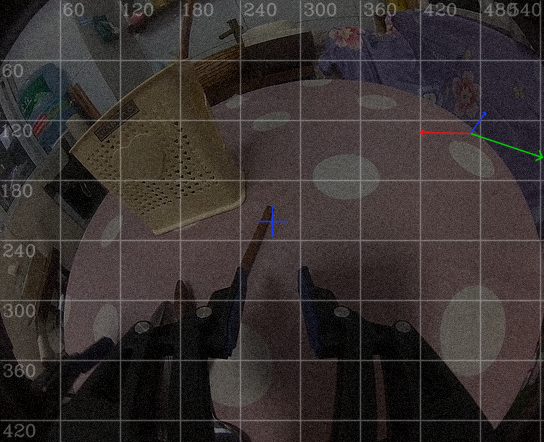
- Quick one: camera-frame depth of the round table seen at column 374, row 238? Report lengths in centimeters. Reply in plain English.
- I'd say 15.3 cm.
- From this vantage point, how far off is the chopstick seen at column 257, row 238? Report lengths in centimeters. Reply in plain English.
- The camera is 18.6 cm from the chopstick seen at column 257, row 238.
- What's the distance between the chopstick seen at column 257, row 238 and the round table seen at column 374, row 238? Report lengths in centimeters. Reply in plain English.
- About 10.1 cm apart.
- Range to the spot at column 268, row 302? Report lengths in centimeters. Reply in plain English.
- About 14.9 cm.
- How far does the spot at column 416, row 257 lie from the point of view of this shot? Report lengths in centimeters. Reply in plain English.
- Somewhere near 13.0 cm.
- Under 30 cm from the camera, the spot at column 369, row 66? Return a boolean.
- false
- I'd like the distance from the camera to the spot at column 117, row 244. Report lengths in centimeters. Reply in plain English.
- The camera is 26.4 cm from the spot at column 117, row 244.
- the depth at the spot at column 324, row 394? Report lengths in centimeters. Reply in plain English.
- Around 9.6 cm.
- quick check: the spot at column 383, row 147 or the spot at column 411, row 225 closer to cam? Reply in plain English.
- Going with the spot at column 411, row 225.
